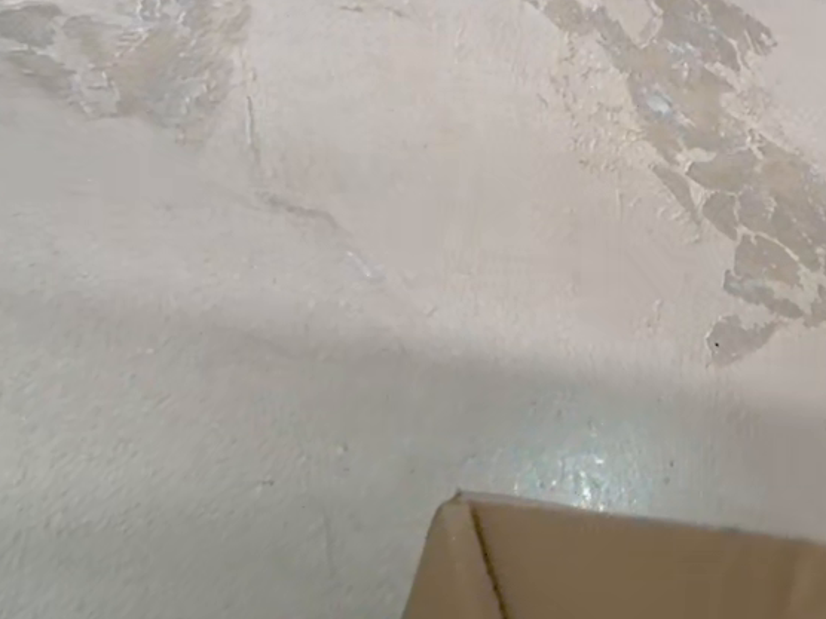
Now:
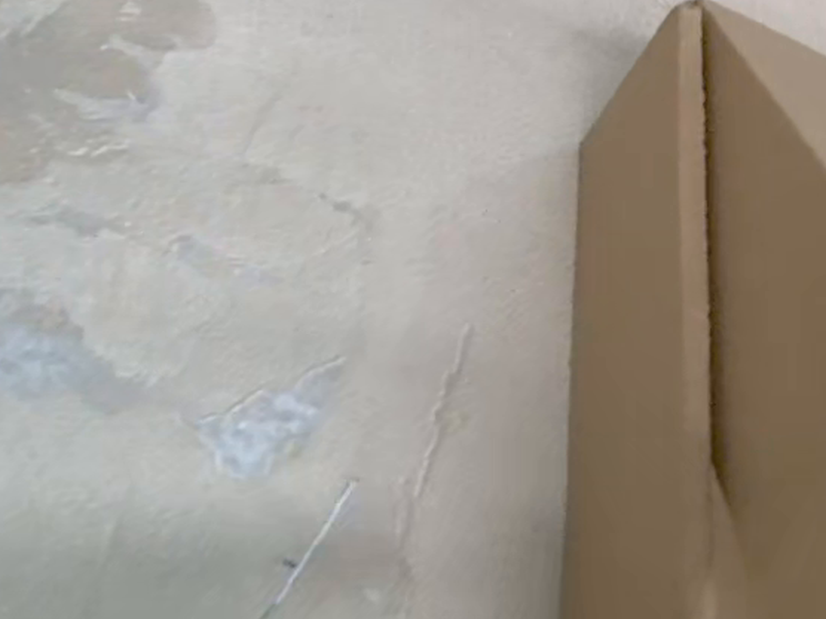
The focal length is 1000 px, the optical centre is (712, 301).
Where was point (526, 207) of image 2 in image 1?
[143, 585]
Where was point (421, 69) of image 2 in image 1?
[8, 424]
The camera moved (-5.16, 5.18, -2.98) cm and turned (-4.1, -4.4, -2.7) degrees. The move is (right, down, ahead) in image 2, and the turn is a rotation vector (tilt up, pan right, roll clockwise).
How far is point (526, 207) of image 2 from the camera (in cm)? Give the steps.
Same point in image 1: (143, 585)
Lens distortion: small, but non-square pixels can throw off triangulation
Estimated depth ≈ 22.8 cm
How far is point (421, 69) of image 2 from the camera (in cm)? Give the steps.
Same point in image 1: (8, 424)
Lens distortion: small, but non-square pixels can throw off triangulation
Estimated depth ≈ 22.8 cm
